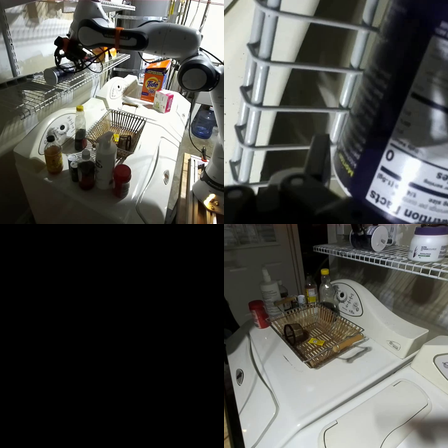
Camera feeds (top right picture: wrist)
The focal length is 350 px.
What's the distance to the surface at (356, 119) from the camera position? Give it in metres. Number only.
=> 0.163
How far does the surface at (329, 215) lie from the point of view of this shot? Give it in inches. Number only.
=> 3.6
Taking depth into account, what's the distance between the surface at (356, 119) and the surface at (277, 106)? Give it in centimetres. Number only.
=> 4.8
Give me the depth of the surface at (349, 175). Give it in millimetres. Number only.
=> 167
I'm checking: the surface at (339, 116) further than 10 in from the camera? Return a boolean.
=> False
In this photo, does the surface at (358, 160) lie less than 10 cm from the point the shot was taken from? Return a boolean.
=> False
